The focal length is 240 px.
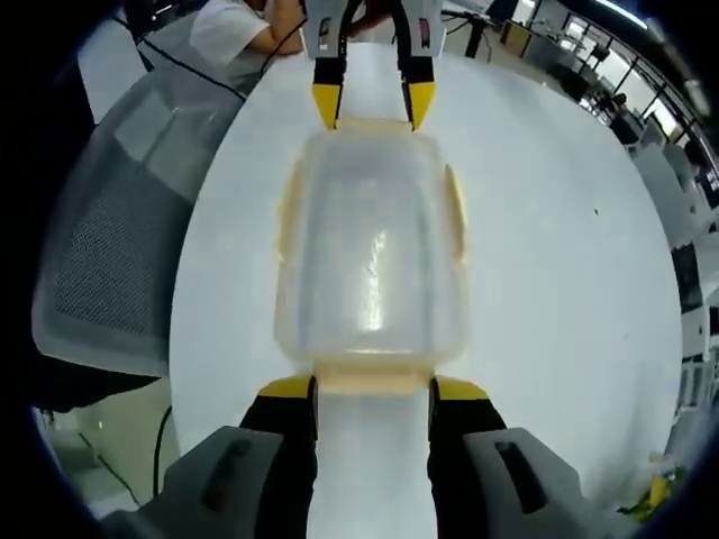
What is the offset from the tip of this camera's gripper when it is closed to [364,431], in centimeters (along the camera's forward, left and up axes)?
(4.0, 1.4, -7.7)

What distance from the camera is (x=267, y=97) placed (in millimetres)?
294

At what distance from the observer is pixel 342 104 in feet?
0.92

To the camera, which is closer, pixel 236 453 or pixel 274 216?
pixel 236 453

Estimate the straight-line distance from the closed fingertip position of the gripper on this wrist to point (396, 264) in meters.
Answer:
0.08

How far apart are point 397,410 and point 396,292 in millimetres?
100

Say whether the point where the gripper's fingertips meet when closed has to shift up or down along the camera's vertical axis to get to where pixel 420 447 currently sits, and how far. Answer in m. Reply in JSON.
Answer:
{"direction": "down", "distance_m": 0.096}

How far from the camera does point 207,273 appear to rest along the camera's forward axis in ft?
0.67

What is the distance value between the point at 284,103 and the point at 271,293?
0.978ft

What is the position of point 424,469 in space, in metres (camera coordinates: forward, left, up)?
(0.155, -0.050, -0.177)

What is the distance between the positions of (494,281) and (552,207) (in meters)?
0.16

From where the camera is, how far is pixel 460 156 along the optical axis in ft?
0.84

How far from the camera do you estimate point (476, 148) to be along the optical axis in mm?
264

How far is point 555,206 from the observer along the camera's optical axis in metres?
0.24

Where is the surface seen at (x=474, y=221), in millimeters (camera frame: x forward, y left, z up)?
(228, -112, 54)

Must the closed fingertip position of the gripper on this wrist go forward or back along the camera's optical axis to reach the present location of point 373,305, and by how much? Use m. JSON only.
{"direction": "forward", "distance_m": 0.041}

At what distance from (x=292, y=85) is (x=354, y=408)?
47.4 centimetres

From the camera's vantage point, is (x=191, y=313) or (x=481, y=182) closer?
(x=191, y=313)

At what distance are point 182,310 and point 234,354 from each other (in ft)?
0.27

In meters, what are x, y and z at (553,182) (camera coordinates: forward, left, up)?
(0.260, -0.280, 0.138)

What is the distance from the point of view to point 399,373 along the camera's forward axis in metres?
0.11

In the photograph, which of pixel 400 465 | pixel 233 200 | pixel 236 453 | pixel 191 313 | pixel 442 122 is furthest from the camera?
pixel 442 122

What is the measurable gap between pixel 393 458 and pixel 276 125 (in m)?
0.41

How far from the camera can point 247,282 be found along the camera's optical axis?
0.666ft

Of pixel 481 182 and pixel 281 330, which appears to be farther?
pixel 481 182

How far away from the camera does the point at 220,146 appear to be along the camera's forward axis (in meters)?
0.26

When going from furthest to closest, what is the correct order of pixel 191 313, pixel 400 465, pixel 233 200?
1. pixel 233 200
2. pixel 191 313
3. pixel 400 465
